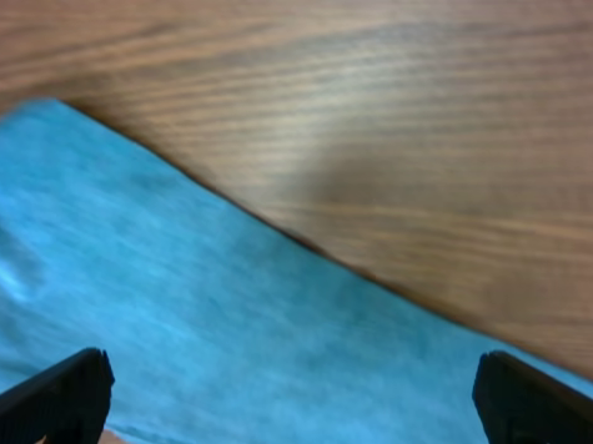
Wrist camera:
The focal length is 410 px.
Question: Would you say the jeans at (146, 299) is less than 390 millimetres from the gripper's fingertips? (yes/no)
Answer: Yes

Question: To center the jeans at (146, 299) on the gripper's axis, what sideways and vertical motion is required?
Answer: 114 millimetres to the left and 114 millimetres down

